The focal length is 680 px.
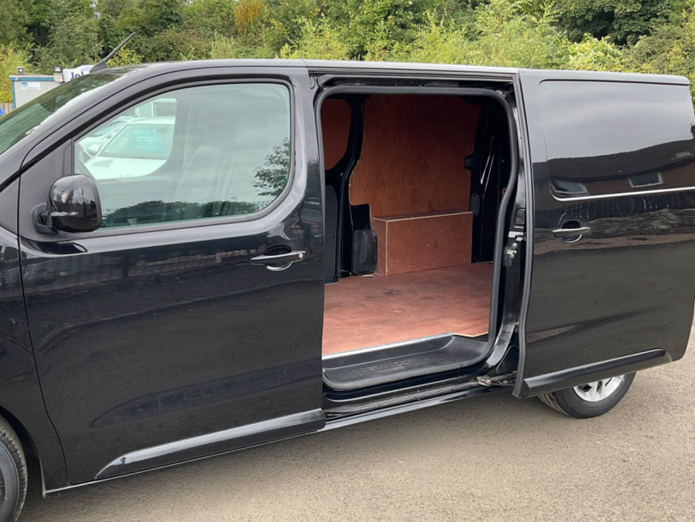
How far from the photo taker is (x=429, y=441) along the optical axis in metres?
3.85

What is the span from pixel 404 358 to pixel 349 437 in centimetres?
55

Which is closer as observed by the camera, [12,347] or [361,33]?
[12,347]

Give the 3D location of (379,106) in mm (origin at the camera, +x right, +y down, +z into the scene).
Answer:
(265, -1307, 5799)

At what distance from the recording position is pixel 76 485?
2650 mm

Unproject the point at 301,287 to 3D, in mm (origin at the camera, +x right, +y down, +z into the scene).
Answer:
(-201, 117, 2941)

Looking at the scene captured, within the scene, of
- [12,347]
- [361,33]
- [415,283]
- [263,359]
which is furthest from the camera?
[361,33]

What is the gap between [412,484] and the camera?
11.1 ft

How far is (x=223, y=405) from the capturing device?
2876mm

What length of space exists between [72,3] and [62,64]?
11.6m

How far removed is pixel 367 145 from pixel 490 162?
3.67 feet

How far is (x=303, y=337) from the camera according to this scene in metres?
3.00

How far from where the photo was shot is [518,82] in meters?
3.54

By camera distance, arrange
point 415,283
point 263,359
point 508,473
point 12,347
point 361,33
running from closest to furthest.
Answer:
point 12,347
point 263,359
point 508,473
point 415,283
point 361,33

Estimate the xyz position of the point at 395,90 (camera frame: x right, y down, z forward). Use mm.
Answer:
(227, -817, 3285)

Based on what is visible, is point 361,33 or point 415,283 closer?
point 415,283

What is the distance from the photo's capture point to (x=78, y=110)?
2609mm

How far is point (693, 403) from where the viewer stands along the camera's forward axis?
4532 mm

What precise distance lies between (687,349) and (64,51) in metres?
40.7

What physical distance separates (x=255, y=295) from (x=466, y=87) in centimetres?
158

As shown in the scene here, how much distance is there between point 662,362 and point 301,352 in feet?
7.77

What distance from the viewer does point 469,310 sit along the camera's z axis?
15.9 ft
